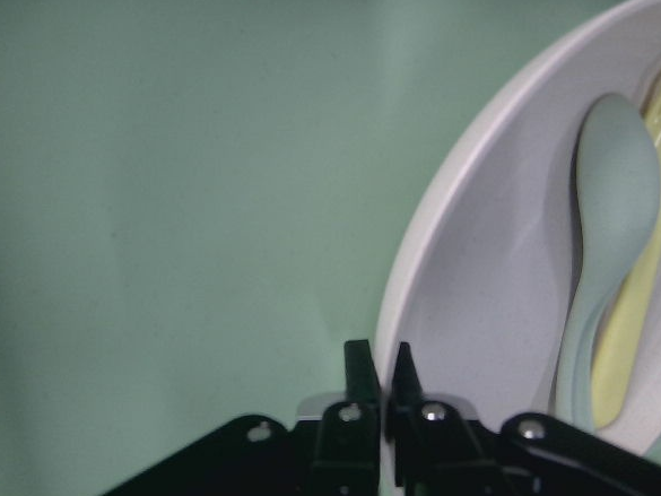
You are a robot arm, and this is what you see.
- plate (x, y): <467, 284>
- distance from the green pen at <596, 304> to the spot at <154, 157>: not visible
